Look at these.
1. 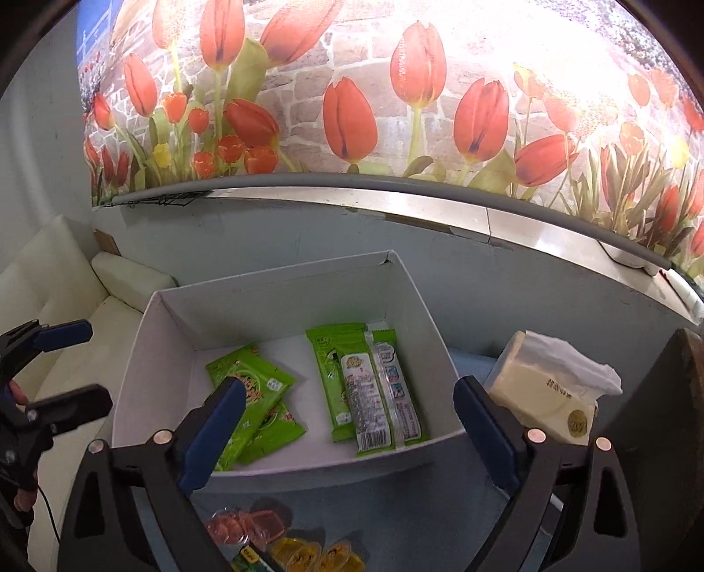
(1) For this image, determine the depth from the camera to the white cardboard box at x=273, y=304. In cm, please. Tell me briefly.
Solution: Around 31.1 cm.
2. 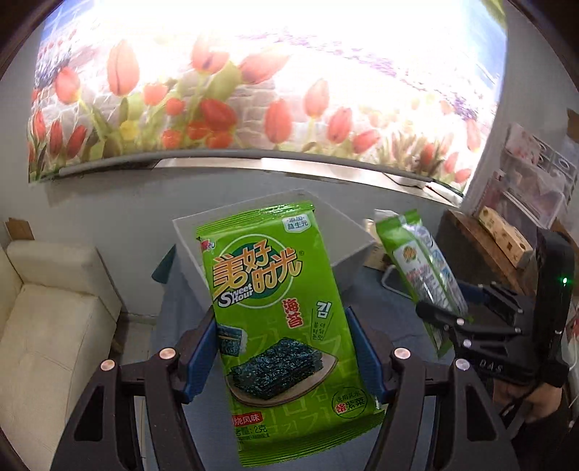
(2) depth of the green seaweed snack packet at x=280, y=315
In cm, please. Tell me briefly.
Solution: Estimated at 10.1 cm.
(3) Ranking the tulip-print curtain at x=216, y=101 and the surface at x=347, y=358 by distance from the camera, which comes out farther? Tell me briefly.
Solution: That's the tulip-print curtain at x=216, y=101.
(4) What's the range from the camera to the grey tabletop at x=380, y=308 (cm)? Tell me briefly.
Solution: Around 41.1 cm.
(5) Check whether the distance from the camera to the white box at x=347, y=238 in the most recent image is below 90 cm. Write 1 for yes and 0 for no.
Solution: 1
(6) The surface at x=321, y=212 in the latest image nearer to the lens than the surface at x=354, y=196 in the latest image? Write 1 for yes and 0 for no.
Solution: 1
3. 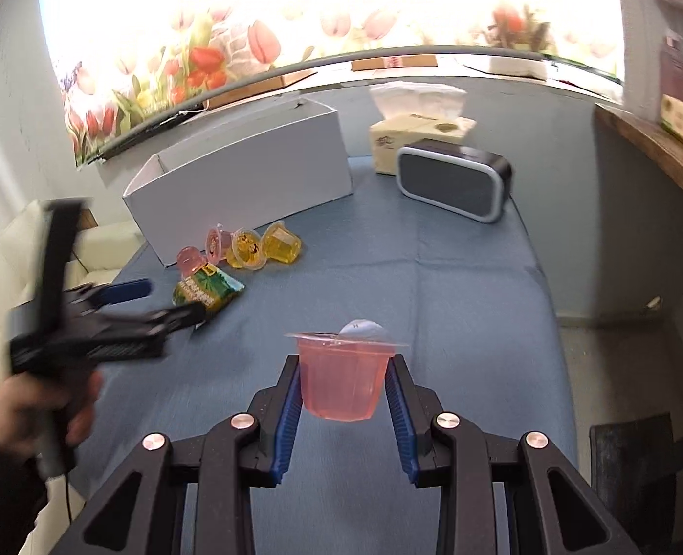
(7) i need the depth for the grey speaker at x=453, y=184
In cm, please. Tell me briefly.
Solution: I'd say 30.8 cm.
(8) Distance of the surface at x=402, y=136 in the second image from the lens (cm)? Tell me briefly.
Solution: Around 49.0 cm.
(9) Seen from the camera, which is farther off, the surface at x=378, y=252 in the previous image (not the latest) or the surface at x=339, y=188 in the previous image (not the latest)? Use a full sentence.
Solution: That would be the surface at x=339, y=188 in the previous image (not the latest).
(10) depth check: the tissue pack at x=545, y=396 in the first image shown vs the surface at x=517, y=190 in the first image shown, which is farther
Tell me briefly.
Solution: The surface at x=517, y=190 in the first image shown.
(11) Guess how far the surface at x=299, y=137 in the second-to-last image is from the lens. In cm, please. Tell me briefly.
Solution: Roughly 45.6 cm.
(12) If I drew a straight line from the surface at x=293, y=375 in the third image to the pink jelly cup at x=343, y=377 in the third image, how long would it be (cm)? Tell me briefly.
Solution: I get 1.8 cm.
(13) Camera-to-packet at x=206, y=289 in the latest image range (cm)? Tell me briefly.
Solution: 29.3 cm, roughly.
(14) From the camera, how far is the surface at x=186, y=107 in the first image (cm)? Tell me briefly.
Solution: Approximately 26.3 cm.
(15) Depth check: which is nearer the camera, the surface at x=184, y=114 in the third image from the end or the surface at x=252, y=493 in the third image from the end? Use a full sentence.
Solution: The closer one is the surface at x=252, y=493 in the third image from the end.
